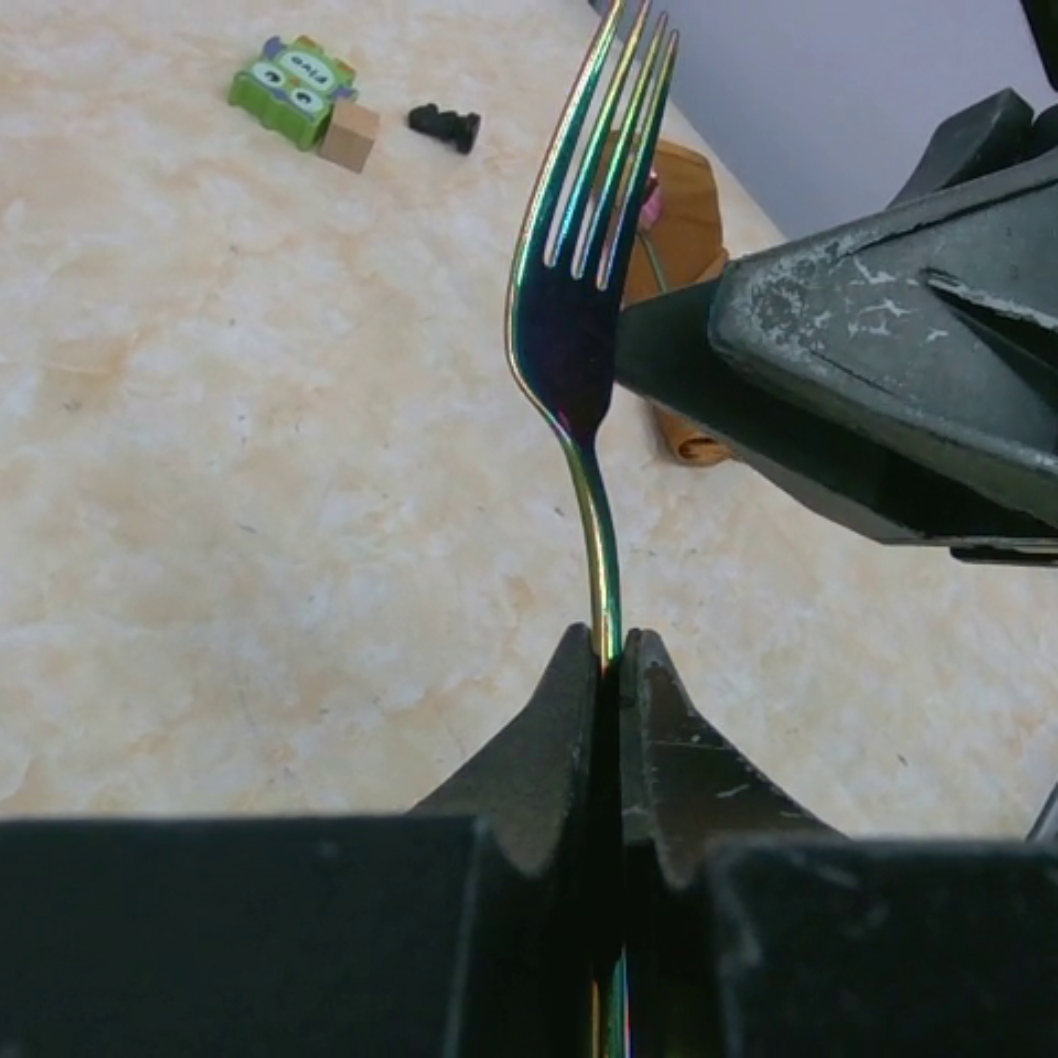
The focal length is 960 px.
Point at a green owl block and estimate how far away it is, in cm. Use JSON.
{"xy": [292, 87], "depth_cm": 52.2}
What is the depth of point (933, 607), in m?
0.616
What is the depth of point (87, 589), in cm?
35.1
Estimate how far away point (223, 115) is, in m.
0.510
